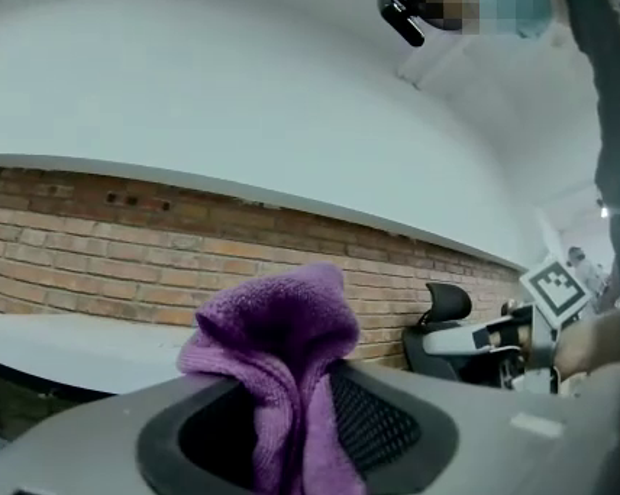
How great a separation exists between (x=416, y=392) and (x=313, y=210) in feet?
2.49

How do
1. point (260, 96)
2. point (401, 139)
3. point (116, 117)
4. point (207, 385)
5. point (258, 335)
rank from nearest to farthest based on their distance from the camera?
point (207, 385) → point (258, 335) → point (116, 117) → point (260, 96) → point (401, 139)

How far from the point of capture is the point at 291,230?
2.672ft

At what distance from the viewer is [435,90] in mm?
1728

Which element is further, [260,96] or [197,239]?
[260,96]

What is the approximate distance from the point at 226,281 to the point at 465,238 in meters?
1.29

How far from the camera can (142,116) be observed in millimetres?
529

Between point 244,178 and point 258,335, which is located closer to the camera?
point 258,335

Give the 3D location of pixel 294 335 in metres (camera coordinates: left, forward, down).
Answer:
(0.007, 0.100, 0.042)

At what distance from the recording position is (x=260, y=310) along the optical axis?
0.309ft

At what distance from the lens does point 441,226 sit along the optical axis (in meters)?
1.05

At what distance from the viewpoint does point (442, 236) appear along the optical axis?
3.383ft

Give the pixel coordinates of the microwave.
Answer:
(39,368)

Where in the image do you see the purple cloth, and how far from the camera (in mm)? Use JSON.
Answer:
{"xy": [283, 382], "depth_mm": 88}

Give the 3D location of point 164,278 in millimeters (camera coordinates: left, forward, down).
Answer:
(440, 577, 94)

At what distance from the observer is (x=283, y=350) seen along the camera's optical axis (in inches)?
3.90

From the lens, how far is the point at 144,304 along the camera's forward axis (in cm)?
53.0

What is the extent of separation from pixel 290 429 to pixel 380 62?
204.3cm

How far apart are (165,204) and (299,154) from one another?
0.49 metres
